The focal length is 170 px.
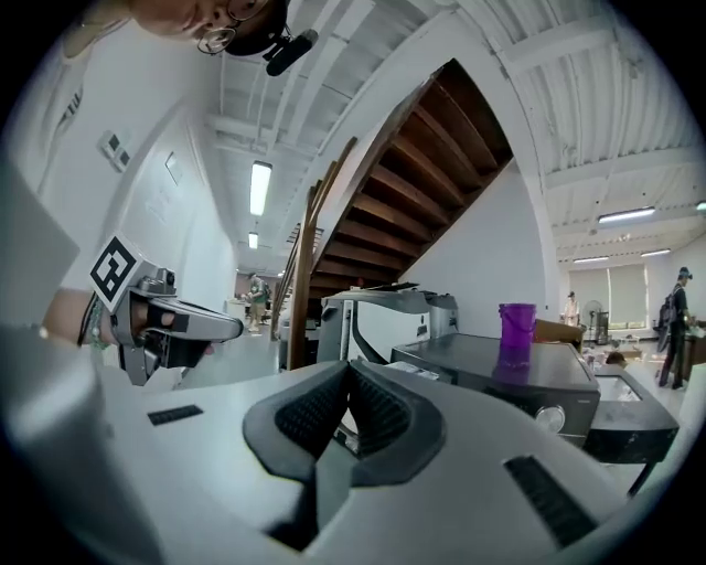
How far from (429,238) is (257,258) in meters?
4.58

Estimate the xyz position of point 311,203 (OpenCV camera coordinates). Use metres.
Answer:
(-0.498, -0.909, 1.846)

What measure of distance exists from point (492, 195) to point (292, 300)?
2427 mm

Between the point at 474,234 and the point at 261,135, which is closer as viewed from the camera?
the point at 261,135

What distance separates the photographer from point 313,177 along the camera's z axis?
5.750ft

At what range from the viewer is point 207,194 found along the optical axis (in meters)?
1.48

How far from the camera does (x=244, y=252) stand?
4154 millimetres

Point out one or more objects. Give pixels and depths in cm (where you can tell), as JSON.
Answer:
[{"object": "wooden staircase", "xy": [431, 145], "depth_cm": 104.3}, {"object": "drawer", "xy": [410, 371]}]

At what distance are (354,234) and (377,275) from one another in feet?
2.80

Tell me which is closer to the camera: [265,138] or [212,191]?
[265,138]

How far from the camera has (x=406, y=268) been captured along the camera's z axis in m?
2.20

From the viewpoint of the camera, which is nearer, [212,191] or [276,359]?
[212,191]

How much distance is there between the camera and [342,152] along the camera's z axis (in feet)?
4.24

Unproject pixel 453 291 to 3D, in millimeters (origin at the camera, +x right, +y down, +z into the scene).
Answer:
(1101, 133, 1657)

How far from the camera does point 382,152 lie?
98.8 cm

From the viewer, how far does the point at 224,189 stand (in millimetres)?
1952

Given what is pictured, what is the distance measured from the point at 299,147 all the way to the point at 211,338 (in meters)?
1.94

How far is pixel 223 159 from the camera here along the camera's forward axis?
145.0 cm
